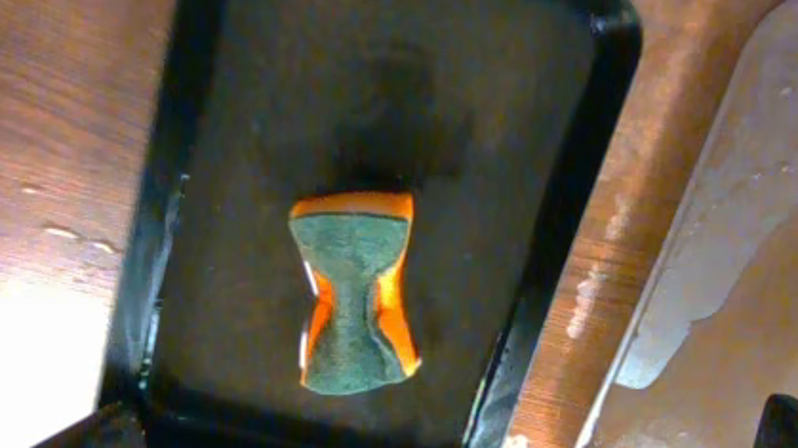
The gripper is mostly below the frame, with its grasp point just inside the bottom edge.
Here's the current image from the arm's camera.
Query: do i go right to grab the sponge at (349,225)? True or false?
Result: false
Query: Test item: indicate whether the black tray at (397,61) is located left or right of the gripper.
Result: left
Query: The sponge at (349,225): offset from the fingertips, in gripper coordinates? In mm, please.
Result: 46 mm left, 53 mm down, 173 mm forward
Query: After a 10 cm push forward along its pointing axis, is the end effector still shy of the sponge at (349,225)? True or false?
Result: true
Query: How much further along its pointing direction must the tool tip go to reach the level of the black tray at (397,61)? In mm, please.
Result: 223 mm
